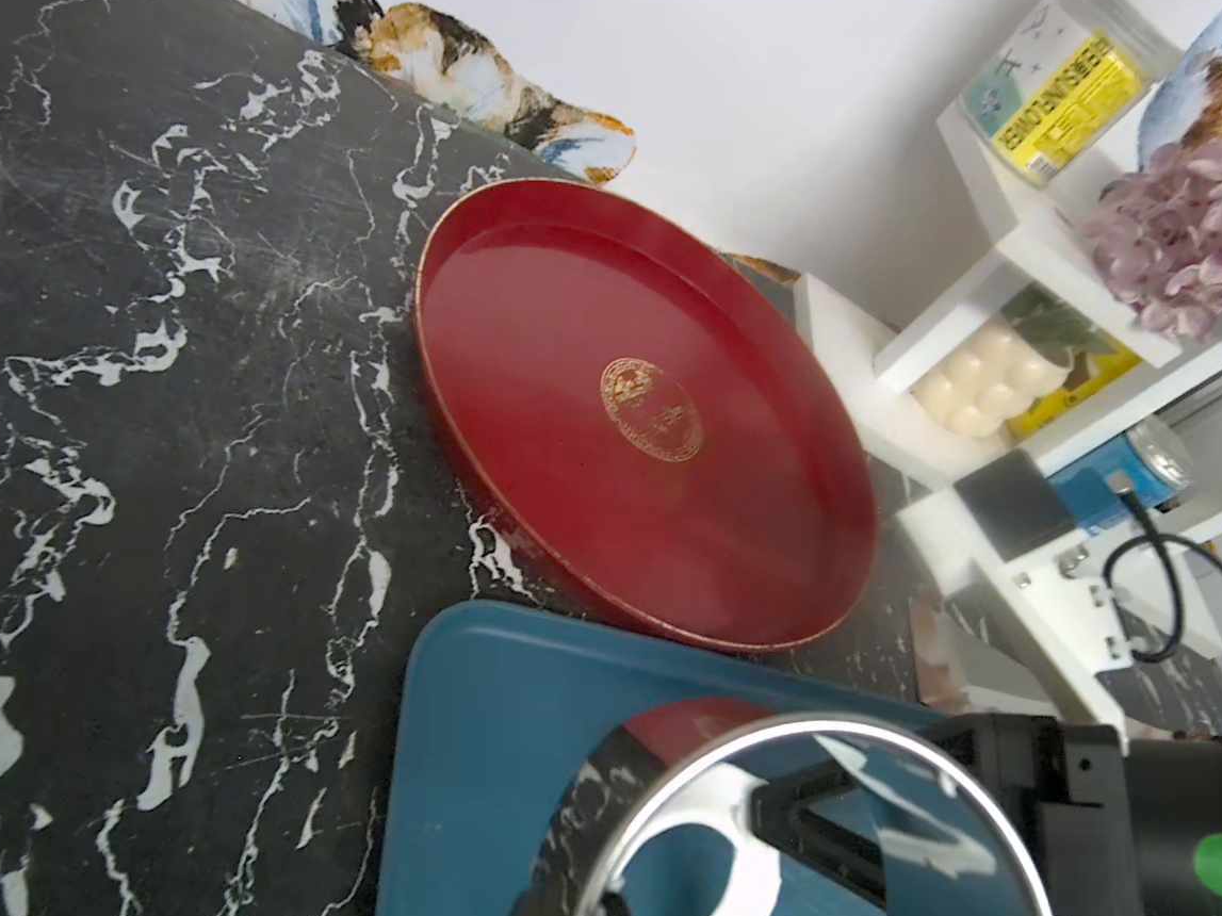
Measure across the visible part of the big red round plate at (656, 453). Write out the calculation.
True size ~ 29.6 cm
Edges: (439, 222), (839, 621)
Size in pixels = sqrt((839 - 439)**2 + (621 - 222)**2) = 565 px
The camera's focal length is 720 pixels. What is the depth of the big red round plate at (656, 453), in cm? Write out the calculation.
Depth = focal length * true size / size in pixels = 720 * 29.6 / 565 = 37.7 cm
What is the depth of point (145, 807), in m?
0.215
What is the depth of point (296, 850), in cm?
22.8
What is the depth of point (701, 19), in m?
0.473
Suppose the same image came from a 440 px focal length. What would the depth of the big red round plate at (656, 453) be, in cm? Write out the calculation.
Depth = focal length * true size / size in pixels = 440 * 29.6 / 565 = 23.1 cm
